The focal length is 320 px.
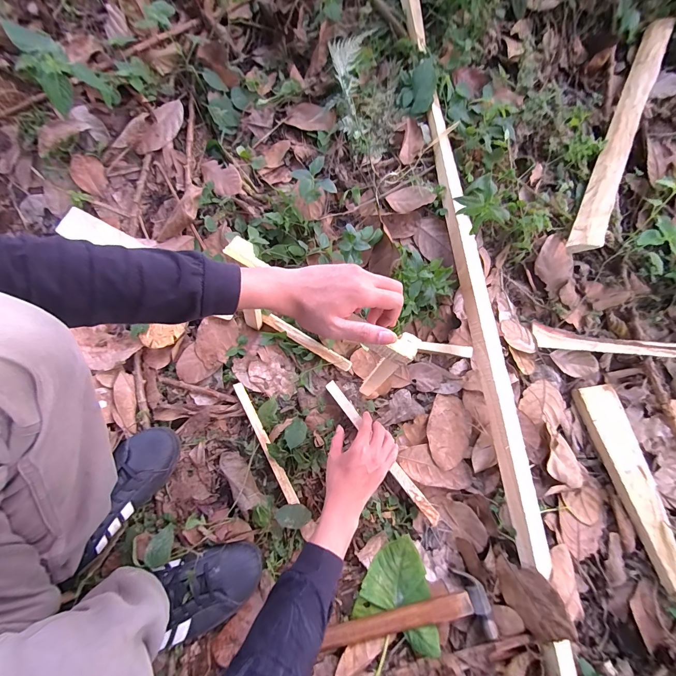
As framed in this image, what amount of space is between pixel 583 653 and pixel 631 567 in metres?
0.158

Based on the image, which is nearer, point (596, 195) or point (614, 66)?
point (596, 195)

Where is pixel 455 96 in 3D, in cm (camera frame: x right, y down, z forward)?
(23.6, -48.5, 64.8)

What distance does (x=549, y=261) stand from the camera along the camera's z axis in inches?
25.47

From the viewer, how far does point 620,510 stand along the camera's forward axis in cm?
57.0

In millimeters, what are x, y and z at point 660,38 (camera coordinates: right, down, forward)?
(743, -690, 744)

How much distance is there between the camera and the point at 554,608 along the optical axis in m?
0.464

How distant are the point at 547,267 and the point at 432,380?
325mm

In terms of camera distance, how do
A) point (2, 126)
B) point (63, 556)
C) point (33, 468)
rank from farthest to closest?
point (2, 126) → point (63, 556) → point (33, 468)

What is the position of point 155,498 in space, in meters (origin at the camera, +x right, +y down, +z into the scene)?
(-0.302, 0.265, 0.534)

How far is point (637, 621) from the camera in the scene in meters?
0.510

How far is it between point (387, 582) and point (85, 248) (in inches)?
24.06

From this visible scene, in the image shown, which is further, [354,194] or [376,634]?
[354,194]

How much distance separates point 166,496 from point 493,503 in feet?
1.792

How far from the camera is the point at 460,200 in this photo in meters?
0.556

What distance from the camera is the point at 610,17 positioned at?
0.770 meters

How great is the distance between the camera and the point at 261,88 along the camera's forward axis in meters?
0.697

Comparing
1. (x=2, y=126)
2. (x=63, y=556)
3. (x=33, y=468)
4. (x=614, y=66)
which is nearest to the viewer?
(x=33, y=468)

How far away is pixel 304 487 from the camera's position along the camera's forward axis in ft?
1.849

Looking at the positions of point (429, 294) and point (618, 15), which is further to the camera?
point (618, 15)

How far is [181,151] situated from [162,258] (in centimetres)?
49.6

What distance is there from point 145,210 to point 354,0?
653 mm

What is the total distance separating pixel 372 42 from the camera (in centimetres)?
68.0
